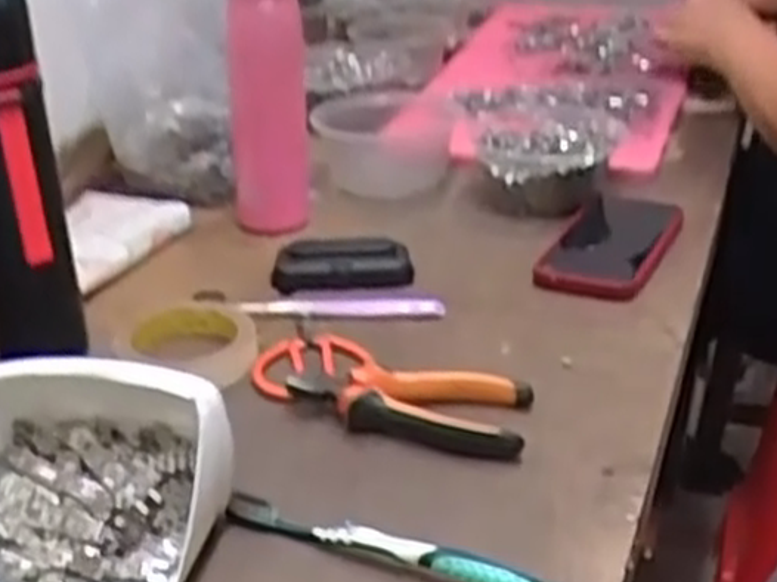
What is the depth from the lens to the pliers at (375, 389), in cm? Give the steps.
Edges: (252, 370), (523, 437)
Physical span parallel to the image plane ≈ 17.9 cm
Span in the image = √((523 − 252)² + (437 − 370)²) = 279 px
Focal length ≈ 1120 px
Depth = focal length × physical span ÷ span in the image = 1120 × 17.9 ÷ 279 = 71.9 cm
